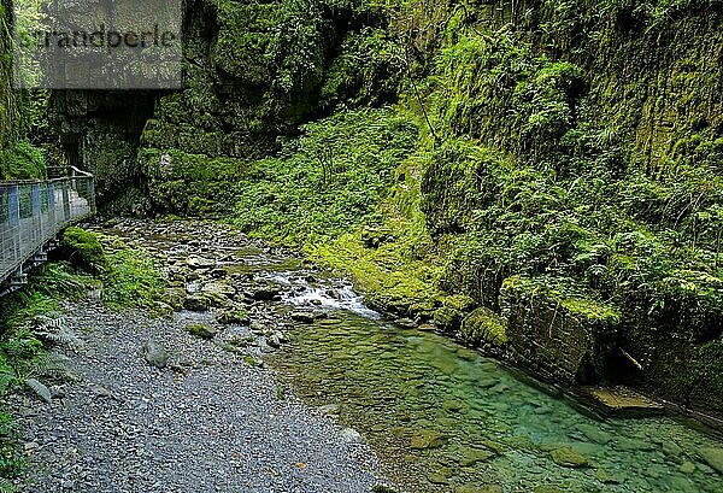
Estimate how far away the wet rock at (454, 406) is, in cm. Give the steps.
Edges: (443, 404), (463, 407)
Physical size ≈ 34.2 cm
Size in pixels = √((463 - 443)² + (407 - 404)²) = 20 px
Focal length ≈ 510 px
Distance = focal length × physical size / size in pixels = 510 × 34.2 / 20 = 872.1 cm
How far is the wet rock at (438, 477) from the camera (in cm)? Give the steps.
Edges: (429, 475), (451, 475)
Physical size ≈ 28.9 cm
Size in pixels = 451 - 429 = 22 px
Distance = focal length × physical size / size in pixels = 510 × 28.9 / 22 = 670.0 cm
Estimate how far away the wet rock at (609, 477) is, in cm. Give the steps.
Edges: (595, 470), (619, 483)
Physical size ≈ 35.2 cm
Size in pixels = √((619 - 595)² + (483 - 470)²) = 27 px
Distance = focal length × physical size / size in pixels = 510 × 35.2 / 27 = 664.9 cm
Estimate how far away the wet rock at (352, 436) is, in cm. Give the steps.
Edges: (340, 435), (360, 435)
Physical size ≈ 29.4 cm
Size in pixels = 360 - 340 = 20 px
Distance = focal length × physical size / size in pixels = 510 × 29.4 / 20 = 749.7 cm
